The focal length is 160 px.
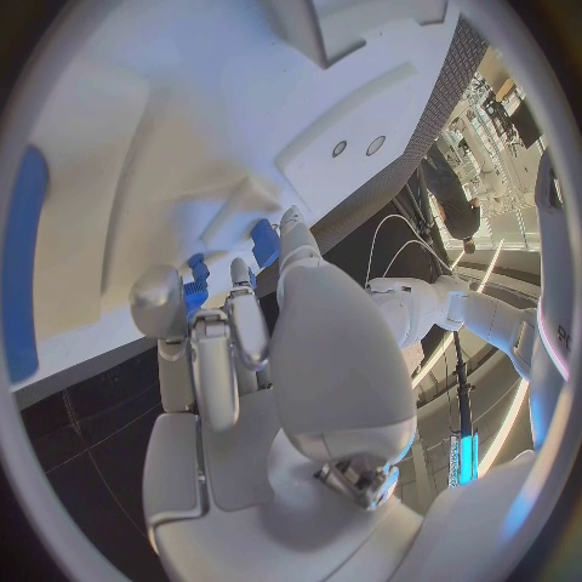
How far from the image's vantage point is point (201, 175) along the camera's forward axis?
66 mm

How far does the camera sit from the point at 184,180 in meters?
0.061

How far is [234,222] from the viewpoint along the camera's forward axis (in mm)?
106

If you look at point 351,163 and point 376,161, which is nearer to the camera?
point 351,163

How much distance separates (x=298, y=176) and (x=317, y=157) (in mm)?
16

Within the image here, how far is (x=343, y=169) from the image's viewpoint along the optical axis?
0.412ft

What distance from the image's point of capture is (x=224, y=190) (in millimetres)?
84

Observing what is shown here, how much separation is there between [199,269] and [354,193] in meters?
0.230

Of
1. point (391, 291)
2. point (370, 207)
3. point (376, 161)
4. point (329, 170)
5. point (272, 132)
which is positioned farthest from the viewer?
point (370, 207)

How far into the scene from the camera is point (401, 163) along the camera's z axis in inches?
8.43

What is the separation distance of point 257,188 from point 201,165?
39mm

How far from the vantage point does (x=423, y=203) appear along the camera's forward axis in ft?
1.475

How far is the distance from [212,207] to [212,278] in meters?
0.100

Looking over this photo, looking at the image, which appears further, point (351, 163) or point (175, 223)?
point (351, 163)

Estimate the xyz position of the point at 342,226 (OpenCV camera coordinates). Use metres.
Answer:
(0.143, -0.130, 0.384)

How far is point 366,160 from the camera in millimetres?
132

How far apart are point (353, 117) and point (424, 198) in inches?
24.60

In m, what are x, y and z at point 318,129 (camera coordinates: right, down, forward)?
(0.019, -0.075, 0.076)

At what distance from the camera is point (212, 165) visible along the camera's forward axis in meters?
0.065

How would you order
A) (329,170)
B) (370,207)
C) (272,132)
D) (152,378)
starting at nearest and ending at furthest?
(272,132), (329,170), (370,207), (152,378)

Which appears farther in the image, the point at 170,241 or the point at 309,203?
the point at 309,203

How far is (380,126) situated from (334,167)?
4.7 centimetres

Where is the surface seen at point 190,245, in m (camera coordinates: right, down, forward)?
(-0.068, -0.026, 0.104)
